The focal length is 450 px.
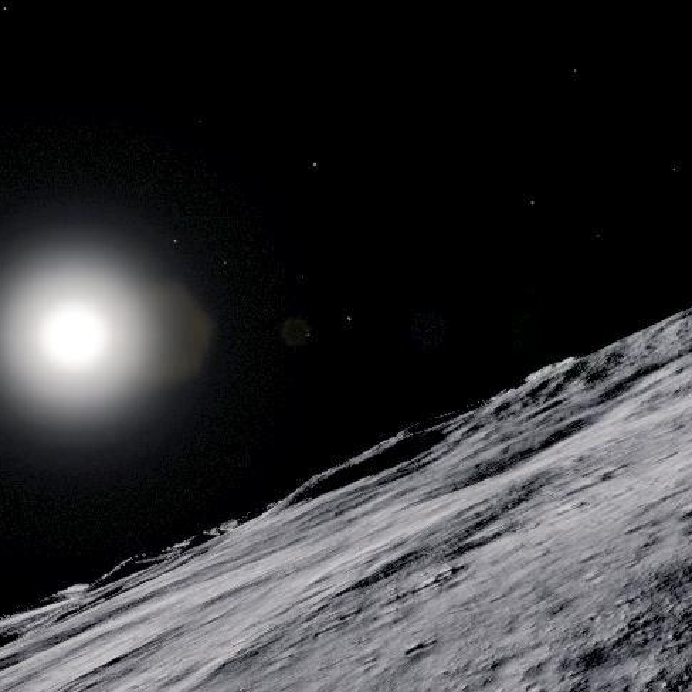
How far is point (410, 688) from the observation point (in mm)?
10576

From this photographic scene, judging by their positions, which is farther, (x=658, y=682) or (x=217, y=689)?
(x=217, y=689)

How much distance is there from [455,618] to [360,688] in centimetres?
323

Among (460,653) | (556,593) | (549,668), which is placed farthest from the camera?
(556,593)

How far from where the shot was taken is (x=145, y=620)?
1816 inches

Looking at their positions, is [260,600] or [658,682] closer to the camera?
[658,682]

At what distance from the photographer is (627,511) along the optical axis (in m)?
15.5

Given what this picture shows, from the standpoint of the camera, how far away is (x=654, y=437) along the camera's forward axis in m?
26.4

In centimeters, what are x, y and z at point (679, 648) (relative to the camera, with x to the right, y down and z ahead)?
(573, 520, 785)

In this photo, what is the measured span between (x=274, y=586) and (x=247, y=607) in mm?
3569

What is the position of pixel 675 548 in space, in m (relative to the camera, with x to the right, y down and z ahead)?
(8.24, 5.06, 11.36)

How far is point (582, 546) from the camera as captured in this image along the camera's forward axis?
14194 millimetres

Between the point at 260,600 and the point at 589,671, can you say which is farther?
the point at 260,600

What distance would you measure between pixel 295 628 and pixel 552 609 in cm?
1252

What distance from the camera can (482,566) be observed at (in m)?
16.6

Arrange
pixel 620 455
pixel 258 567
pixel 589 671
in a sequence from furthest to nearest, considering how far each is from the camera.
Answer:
pixel 258 567 > pixel 620 455 > pixel 589 671

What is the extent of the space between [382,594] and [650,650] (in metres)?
12.3

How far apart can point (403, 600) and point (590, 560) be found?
23.0ft

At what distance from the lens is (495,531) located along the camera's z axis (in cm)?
2076

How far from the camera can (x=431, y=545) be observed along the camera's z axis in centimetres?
2374

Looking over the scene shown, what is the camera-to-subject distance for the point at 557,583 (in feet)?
40.7

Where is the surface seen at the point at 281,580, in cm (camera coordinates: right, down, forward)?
(-467, 1717, 3379)

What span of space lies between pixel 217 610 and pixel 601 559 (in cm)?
2913
